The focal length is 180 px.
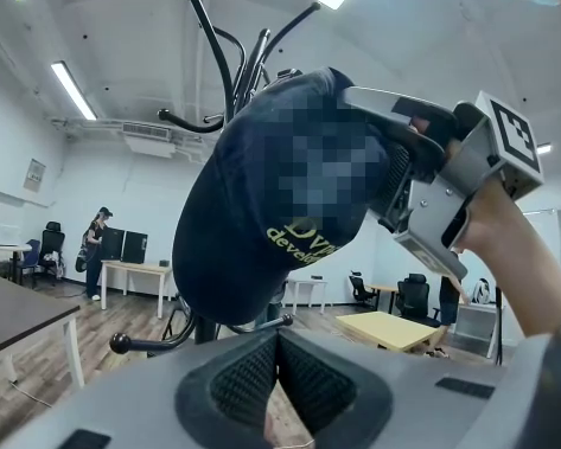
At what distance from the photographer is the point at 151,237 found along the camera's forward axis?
295.6cm

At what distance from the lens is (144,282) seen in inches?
110.18

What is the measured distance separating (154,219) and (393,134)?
3822mm

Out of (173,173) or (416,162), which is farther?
(173,173)

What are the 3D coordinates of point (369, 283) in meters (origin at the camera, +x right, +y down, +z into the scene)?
(2.538, 1.648, 4.630)

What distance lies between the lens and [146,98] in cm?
218.8

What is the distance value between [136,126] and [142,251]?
2133 millimetres

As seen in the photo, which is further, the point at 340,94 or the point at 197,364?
the point at 340,94

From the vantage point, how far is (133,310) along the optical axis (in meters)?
2.076

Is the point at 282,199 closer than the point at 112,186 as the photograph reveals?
Yes

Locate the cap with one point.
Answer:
[273, 210]

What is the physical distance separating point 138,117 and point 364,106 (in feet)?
13.469

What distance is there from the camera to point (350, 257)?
14.729 feet

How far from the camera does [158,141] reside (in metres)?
2.618

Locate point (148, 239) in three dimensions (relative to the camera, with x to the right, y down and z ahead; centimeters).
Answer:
(-251.2, 25.7, 293.6)

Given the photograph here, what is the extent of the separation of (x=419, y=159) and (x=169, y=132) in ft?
11.463

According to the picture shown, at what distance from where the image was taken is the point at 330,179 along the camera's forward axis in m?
0.130

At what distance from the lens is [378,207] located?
0.536 ft
